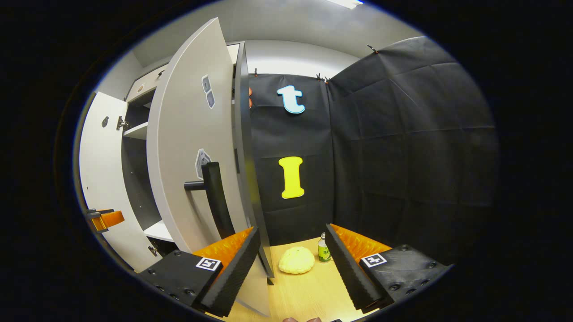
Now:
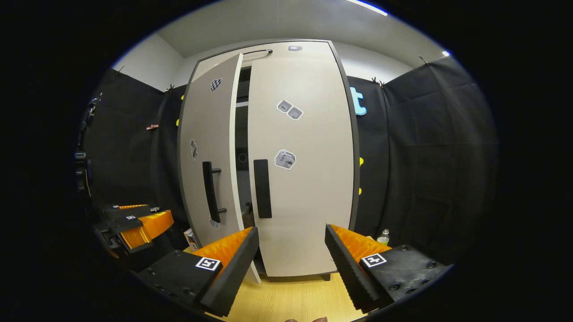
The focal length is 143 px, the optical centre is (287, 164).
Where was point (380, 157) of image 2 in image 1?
[323, 154]
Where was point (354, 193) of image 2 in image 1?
[244, 201]
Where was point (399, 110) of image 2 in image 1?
[342, 104]
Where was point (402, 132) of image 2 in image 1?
[345, 127]
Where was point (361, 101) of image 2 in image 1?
[299, 99]
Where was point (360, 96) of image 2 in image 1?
[298, 94]
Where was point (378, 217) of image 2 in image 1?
[331, 217]
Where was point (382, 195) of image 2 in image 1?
[331, 193]
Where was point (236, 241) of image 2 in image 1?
on the gripper
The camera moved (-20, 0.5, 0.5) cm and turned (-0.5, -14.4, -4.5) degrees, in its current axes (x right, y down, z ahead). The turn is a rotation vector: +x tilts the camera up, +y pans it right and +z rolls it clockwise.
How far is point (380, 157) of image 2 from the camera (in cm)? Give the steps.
Match in image 1: (323, 154)
Lens distortion: too large to triangulate
Depth by eye ~ 94.2 cm
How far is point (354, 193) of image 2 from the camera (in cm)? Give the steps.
Match in image 1: (244, 201)
Lens distortion: too large to triangulate
Depth by eye ~ 33.3 cm
